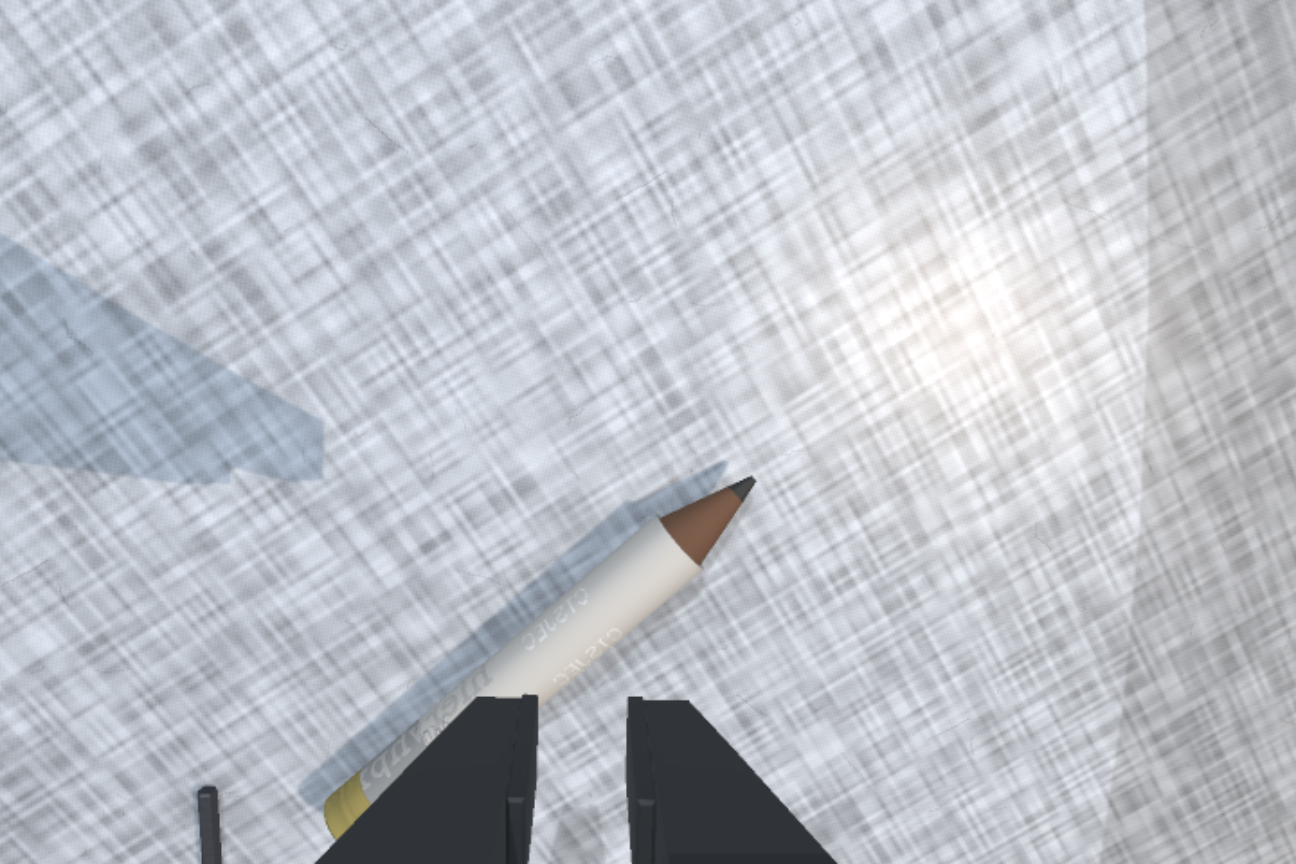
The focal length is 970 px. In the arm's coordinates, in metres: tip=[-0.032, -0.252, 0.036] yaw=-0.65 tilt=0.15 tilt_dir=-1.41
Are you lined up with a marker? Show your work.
Marker: pixel (562, 636)
Spot straight below the gripper: (541, 504)
Error right in the picture ≈ 0.004 m
Error up in the picture ≈ -0.028 m
Picture right, in the arm's axes = (cos(yaw), sin(yaw)) = (cos(-0.65), sin(-0.65)) = (0.796, -0.605)
Picture up, in the arm's axes = (-sin(yaw), cos(yaw)) = (0.605, 0.796)
Move = error right * picture right + error up * picture up = 0.004 * (0.796, -0.605) + (-0.028) * (0.605, 0.796) = (-0.014, -0.025) m
Target = tip + move = (-0.032, -0.252) + (-0.014, -0.025) = (-0.046, -0.277) m
Distance to move = sqrt((-0.014)^2 + (-0.025)^2) = 0.029 m
Lined up (within 0.02 m)? 0.029 >= 0.02, so no
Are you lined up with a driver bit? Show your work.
Driver bit: pixel (209, 825)
Spot straight below the gripper: (541, 504)
Error right in the picture ≈ -0.088 m
Error up in the picture ≈ -0.087 m
Picture right, in the arm's axes = (cos(yaw), sin(yaw)) = (cos(-0.65), sin(-0.65)) = (0.796, -0.605)
Picture up, in the arm's axes = (-sin(yaw), cos(yaw)) = (0.605, 0.796)
Move = error right * picture right + error up * picture up = -0.088 * (0.796, -0.605) + (-0.087) * (0.605, 0.796) = (-0.123, -0.016) m
Target = tip + move = (-0.032, -0.252) + (-0.123, -0.016) = (-0.155, -0.268) m
Distance to move = sqrt((-0.123)^2 + (-0.016)^2) = 0.124 m
Lined up (within 0.02 m)? 0.124 >= 0.02, so no
